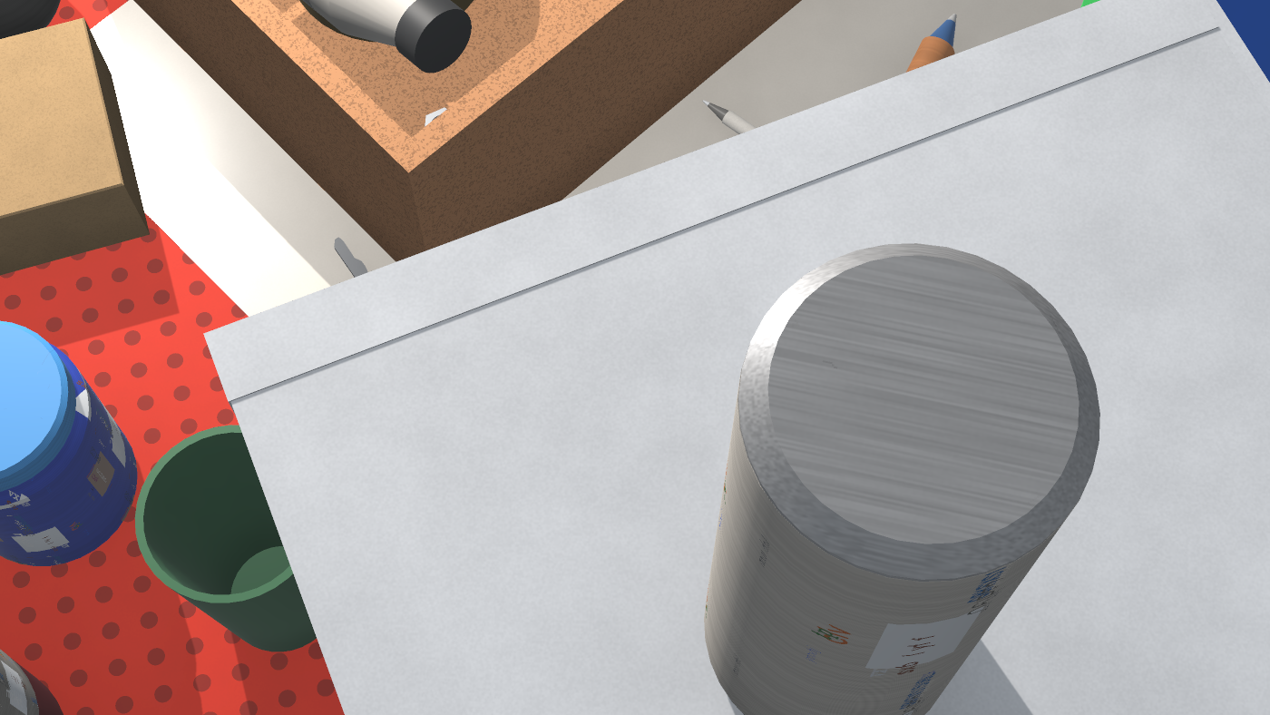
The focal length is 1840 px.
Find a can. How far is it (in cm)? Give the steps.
Pixel: (890, 478)
Edges: (727, 462), (1068, 514)
Size in the image = sqrt((1068 - 727)^2 + (514 - 462)^2) = 345 px
Actual size ≈ 5.2 cm
Depth = focal length * actual size / size in the image = 1840 * 5.2 / 345 = 27.7 cm
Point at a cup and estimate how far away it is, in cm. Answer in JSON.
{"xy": [221, 540], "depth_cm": 73.6}
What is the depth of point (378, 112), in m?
0.71
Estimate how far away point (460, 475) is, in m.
0.40
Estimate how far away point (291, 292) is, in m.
0.82
